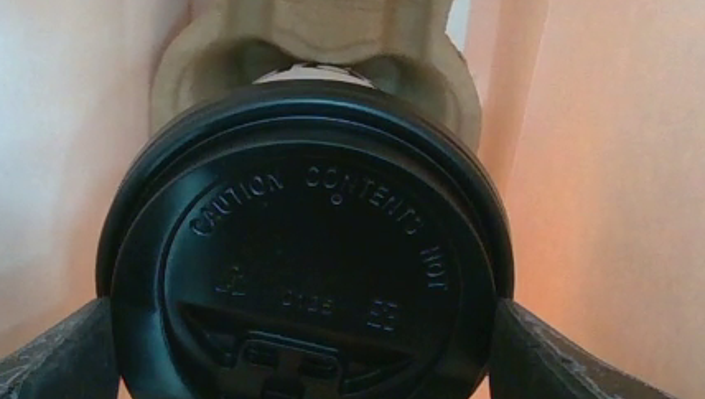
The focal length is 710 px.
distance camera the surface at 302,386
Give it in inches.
approx. 5.6 inches
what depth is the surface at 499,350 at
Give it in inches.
approx. 5.5 inches
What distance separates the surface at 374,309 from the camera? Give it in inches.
approx. 5.5 inches
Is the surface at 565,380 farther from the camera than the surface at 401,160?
no
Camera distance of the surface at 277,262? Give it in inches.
approx. 5.4 inches
